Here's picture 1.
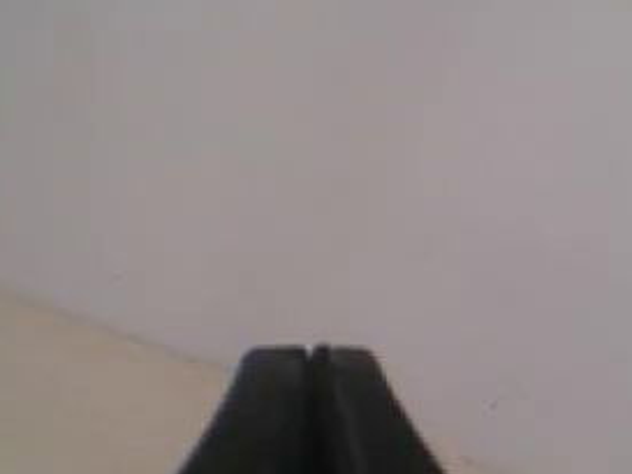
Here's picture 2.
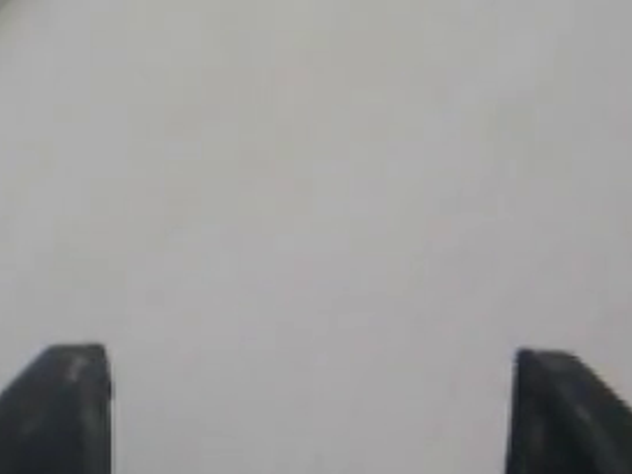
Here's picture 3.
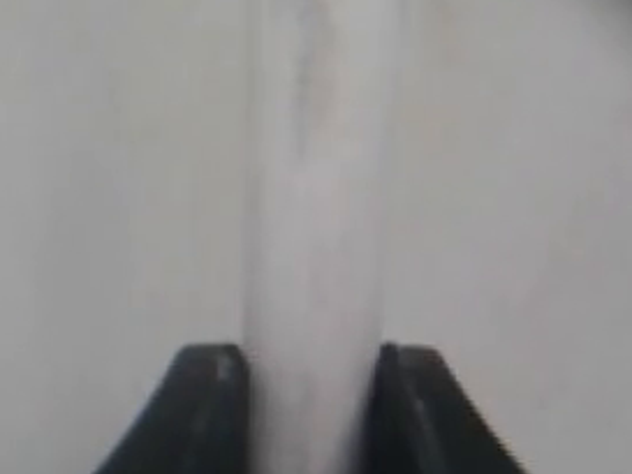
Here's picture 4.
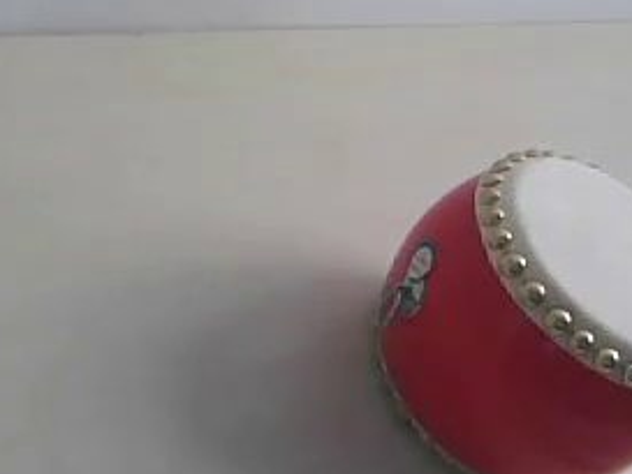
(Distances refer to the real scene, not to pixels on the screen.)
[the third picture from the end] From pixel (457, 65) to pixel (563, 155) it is 0.9 inches.
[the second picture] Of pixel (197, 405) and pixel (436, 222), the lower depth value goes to pixel (436, 222).
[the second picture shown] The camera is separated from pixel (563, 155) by 7.3 inches.
